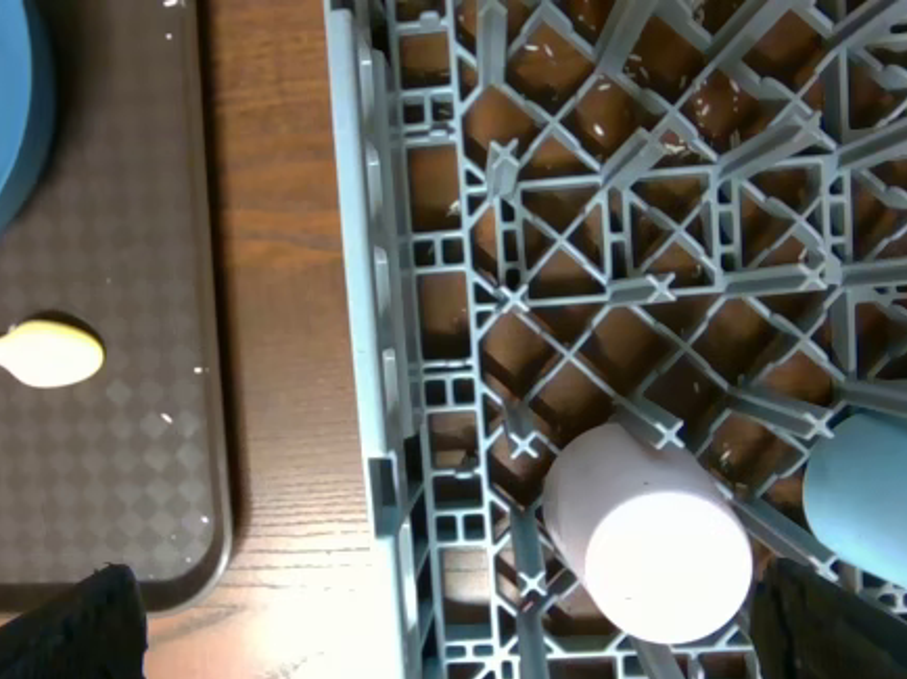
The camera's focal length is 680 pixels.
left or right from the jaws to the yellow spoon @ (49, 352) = Left
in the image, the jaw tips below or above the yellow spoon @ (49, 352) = Below
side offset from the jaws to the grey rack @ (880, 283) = 198 millimeters right
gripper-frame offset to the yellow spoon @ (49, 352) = 202 millimeters left, 64 millimeters down and 249 millimeters forward
